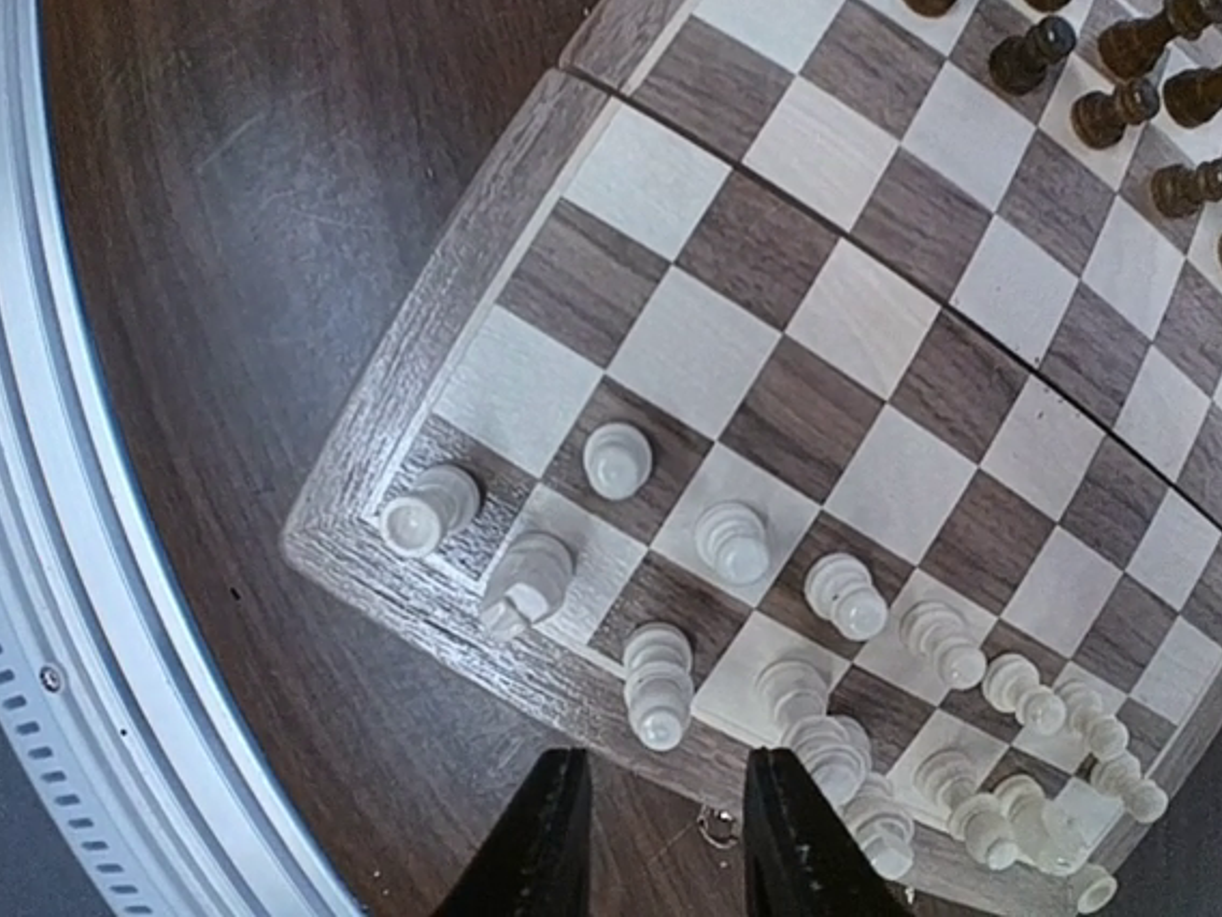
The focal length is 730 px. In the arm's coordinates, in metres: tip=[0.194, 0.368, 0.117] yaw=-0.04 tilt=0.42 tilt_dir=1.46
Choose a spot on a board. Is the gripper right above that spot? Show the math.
Board: at (906, 334)
Spot straight below the gripper: (657, 622)
Gap right in the picture ≈ 0.061 m
Gap up in the picture ≈ 0.069 m
Picture right, in the arm's axes = (cos(yaw), sin(yaw)) = (cos(-0.04), sin(-0.04)) = (0.999, -0.040)
Picture up, in the arm's axes = (-sin(yaw), cos(yaw)) = (0.040, 0.999)
Move = gap right × picture right + gap up × picture up = 0.061 × (0.999, -0.040) + 0.069 × (0.040, 0.999) = (0.064, 0.066) m
New position = tip + move = (0.194, 0.368) + (0.064, 0.066) = (0.258, 0.434) m
Length of the move = √(0.064² + 0.066²) = 0.092 m
Lined up (within 0.02 m)? 0.092 ≥ 0.02, so no
